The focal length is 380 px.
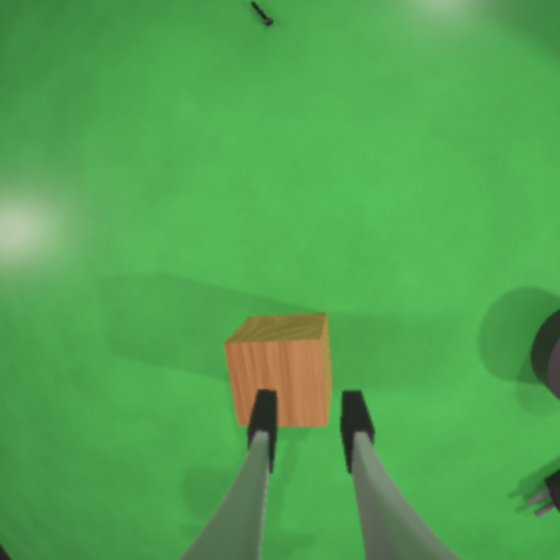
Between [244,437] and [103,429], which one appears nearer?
[244,437]

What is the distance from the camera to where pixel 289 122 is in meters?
0.204

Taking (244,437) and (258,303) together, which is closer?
(258,303)

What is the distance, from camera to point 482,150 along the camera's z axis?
18.6 centimetres

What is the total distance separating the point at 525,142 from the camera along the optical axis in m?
0.179

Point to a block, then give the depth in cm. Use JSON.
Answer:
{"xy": [281, 366], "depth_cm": 18.0}

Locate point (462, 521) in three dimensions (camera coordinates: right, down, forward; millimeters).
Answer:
(142, 195, 233)

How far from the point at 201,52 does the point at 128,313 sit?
0.586ft

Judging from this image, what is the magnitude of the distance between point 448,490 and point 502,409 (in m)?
0.076

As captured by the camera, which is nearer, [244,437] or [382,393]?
[382,393]

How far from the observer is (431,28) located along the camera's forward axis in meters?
0.177

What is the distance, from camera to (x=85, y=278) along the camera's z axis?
24.8 cm

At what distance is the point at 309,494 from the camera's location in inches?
9.80

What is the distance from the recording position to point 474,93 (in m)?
0.180

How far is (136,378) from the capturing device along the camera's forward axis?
255mm

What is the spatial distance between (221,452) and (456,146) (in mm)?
258

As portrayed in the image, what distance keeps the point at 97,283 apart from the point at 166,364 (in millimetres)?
75

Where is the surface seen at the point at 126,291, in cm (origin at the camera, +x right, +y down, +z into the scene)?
(-10.5, 0.8, 24.3)
